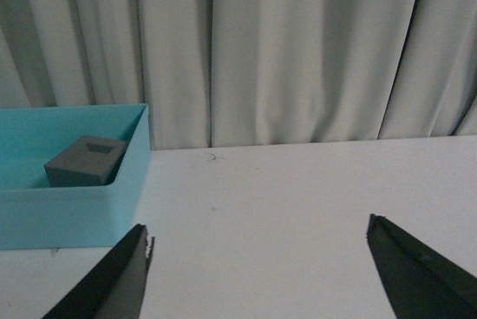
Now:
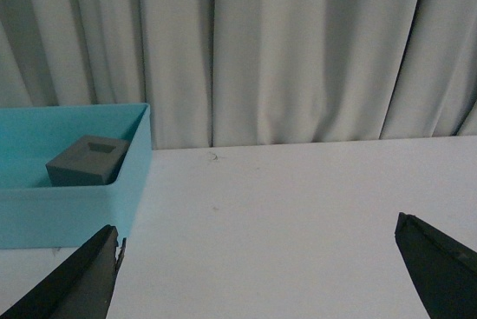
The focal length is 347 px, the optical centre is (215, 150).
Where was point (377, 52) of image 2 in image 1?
[375, 52]
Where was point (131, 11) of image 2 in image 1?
[129, 12]
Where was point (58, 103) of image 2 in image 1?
[57, 104]
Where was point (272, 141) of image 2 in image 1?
[271, 141]
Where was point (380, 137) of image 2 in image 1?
[378, 137]
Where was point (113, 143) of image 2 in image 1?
[111, 144]
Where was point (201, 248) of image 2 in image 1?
[200, 249]
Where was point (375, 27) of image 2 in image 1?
[373, 27]
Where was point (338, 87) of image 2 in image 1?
[337, 87]
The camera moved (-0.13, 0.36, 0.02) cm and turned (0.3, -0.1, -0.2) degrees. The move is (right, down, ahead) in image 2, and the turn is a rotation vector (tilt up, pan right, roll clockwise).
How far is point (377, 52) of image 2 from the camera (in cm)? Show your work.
In image 1: (375, 52)
Lens distortion: small
With the camera's turn undone = (375, 52) rotated by (-0.3, 0.1, 0.2) degrees = (376, 54)
Shift in y = 54 - 52 = 2 px, too small to triangulate
Depth ≈ 53.2 cm
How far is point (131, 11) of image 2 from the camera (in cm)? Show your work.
In image 1: (129, 12)
Lens distortion: small
With the camera's turn undone = (129, 12) rotated by (-0.3, 0.1, 0.2) degrees = (130, 14)
Shift in y = 14 - 11 = 3 px, too small to triangulate
Depth ≈ 49.1 cm
